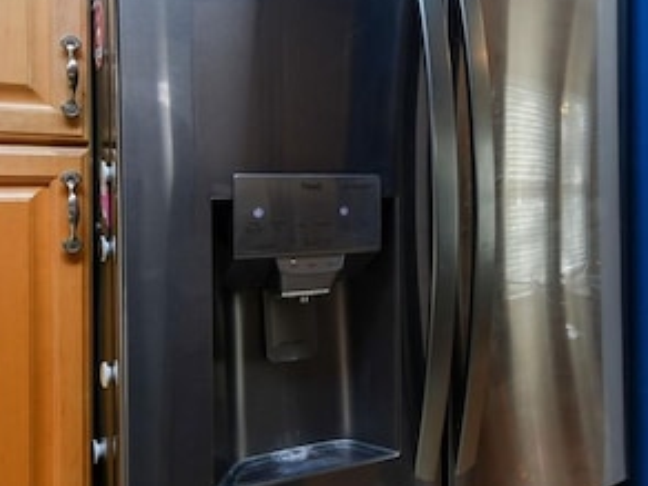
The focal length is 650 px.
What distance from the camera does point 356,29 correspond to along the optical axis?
2.86 ft

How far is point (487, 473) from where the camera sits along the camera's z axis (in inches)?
40.4

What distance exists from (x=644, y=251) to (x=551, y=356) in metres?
0.35

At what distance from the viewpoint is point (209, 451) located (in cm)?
87

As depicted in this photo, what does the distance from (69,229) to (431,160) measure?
1.72ft

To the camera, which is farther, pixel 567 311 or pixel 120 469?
pixel 567 311

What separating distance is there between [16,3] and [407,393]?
2.54ft

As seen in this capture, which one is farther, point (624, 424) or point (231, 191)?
point (624, 424)

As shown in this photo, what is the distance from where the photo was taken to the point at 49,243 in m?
0.96

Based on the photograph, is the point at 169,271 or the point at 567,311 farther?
the point at 567,311

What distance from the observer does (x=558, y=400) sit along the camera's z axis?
1087 mm

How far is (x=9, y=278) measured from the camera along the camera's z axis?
94 centimetres

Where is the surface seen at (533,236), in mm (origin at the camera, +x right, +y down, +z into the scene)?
(342, -12, 1030)

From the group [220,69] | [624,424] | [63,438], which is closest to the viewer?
[220,69]

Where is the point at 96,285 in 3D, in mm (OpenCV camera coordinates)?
(-325, 56, 997)

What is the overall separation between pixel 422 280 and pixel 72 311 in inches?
19.7

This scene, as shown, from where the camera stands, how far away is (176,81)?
0.80m

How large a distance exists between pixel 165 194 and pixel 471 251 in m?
0.44

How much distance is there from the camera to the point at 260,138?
0.84m

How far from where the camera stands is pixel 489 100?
0.95 m

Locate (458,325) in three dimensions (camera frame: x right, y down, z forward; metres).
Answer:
(0.20, 0.12, 0.95)

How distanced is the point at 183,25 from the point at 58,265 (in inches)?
15.6

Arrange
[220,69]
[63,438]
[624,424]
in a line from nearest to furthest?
[220,69], [63,438], [624,424]
